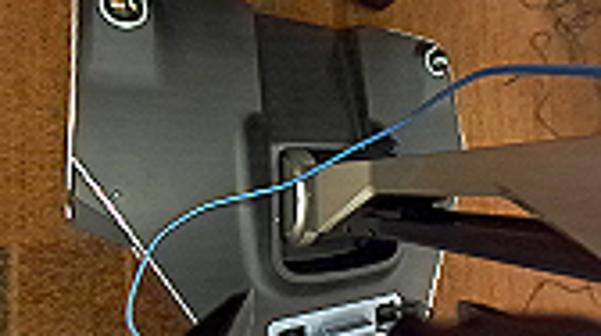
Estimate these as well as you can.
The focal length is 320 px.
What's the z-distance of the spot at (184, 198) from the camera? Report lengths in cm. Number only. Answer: 39.5
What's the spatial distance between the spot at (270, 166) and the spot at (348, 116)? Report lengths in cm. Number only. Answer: 20.0
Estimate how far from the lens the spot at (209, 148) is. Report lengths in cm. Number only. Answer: 42.0
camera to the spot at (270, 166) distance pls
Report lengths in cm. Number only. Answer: 43.3
